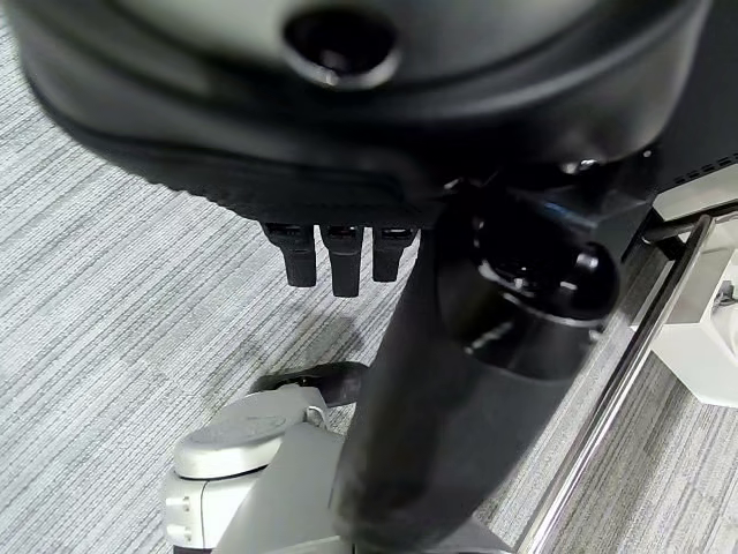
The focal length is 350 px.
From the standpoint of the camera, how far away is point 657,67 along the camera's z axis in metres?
0.048

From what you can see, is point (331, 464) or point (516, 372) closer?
point (516, 372)

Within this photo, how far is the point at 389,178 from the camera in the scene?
0.061m

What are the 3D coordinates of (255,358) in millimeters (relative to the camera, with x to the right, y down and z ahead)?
(-207, 108, 557)

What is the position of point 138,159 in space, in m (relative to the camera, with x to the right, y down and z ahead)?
(-0.041, -0.022, 0.058)

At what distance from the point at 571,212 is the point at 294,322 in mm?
547

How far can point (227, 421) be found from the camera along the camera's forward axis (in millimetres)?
307

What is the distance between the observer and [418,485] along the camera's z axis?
3.22 inches

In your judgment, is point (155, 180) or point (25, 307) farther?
point (25, 307)

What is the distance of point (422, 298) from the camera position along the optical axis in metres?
0.074

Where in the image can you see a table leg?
[611, 392]

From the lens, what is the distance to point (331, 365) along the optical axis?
57.5 centimetres

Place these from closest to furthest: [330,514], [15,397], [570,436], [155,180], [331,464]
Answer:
[155,180], [330,514], [331,464], [15,397], [570,436]

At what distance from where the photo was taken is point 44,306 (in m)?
0.495

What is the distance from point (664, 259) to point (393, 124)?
3.101 feet

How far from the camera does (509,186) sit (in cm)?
6.5

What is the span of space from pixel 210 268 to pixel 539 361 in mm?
578

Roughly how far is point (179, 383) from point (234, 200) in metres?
0.562
